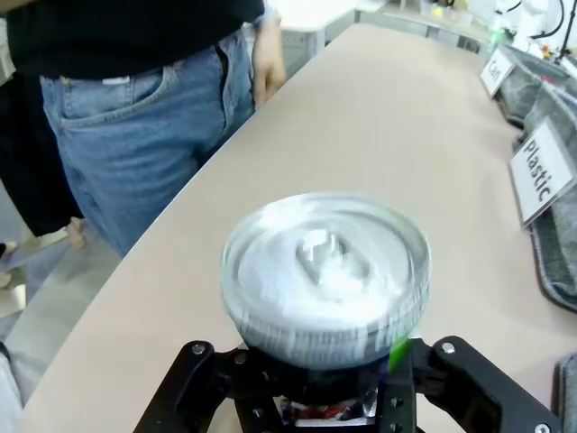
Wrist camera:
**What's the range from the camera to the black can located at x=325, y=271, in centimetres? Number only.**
9.4

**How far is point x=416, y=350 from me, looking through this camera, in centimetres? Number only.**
10.0

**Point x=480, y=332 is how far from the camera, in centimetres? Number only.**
20.4

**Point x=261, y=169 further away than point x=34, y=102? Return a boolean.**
false

